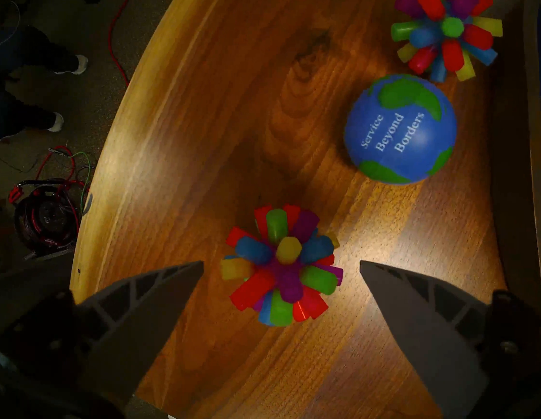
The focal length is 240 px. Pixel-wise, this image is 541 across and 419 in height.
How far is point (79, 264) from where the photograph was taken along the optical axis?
21.7 centimetres

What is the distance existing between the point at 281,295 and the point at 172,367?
0.180 m

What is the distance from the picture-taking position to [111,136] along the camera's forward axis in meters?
0.199

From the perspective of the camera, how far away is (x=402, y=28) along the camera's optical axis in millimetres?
122

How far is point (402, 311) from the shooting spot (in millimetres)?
78

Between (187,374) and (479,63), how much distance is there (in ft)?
1.242

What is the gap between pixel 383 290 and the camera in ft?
0.300

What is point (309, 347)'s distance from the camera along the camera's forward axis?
0.187 metres

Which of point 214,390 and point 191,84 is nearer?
point 191,84

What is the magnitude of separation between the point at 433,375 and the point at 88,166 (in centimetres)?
139.5

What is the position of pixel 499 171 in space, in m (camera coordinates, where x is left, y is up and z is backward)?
(-0.169, 0.027, -0.141)

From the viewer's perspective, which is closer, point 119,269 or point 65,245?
point 119,269

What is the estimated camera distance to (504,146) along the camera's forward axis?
0.435ft

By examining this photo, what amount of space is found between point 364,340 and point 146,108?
0.267 meters

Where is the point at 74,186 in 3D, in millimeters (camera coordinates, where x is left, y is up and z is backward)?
(988, 111, -1069)

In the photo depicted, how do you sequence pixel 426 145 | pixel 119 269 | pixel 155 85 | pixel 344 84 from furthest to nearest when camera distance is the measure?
1. pixel 119 269
2. pixel 155 85
3. pixel 344 84
4. pixel 426 145

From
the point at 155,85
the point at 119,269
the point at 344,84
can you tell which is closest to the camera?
the point at 344,84

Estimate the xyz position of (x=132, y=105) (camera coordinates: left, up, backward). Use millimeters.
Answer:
(122, 91, -192)

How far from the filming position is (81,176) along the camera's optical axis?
1.065 meters

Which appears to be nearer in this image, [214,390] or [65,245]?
[214,390]

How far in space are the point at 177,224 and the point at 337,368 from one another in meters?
0.182

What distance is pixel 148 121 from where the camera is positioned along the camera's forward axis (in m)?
0.191

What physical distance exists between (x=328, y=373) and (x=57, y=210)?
4.252ft
